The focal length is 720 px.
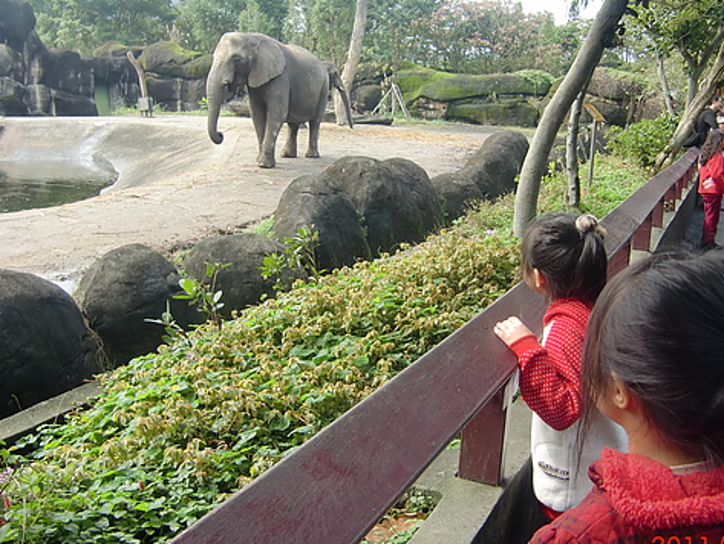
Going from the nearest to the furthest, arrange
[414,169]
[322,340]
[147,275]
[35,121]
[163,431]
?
1. [163,431]
2. [322,340]
3. [147,275]
4. [414,169]
5. [35,121]

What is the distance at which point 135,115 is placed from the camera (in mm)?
29838

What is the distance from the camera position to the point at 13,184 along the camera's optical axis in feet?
56.2

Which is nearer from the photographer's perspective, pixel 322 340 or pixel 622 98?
pixel 322 340

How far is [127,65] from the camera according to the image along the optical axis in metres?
35.4

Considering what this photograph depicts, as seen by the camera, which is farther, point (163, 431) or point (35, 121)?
point (35, 121)

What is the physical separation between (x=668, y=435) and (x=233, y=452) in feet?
6.78

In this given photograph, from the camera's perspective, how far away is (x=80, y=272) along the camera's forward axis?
709cm

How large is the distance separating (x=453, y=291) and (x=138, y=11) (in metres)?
44.8

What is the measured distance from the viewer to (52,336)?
4737mm

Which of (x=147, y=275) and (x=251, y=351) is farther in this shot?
(x=147, y=275)

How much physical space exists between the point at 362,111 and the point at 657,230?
25.1 metres

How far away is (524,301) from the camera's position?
2.35 meters

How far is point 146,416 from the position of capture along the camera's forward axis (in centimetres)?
348

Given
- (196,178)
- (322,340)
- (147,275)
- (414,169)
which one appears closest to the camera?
(322,340)

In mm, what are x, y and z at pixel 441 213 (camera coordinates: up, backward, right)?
(759, -9435, 1040)

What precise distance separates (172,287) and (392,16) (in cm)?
3035

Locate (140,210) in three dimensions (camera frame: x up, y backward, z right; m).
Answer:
(0.83, -9.91, -3.02)

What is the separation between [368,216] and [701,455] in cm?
707

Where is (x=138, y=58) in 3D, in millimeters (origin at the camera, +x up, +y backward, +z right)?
(10532, -36039, -11057)

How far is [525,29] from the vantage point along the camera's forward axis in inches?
1327

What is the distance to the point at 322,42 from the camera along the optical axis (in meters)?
32.2

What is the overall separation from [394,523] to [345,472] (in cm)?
164
